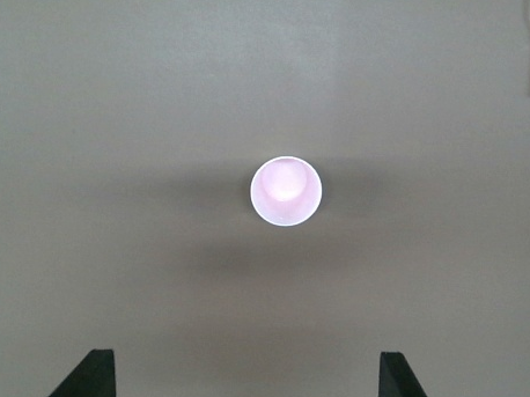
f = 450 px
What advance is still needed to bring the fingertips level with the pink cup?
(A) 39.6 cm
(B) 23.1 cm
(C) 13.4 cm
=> A
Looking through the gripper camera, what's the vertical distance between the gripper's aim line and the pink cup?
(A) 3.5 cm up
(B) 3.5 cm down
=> A
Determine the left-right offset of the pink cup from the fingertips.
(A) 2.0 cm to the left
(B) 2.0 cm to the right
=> B
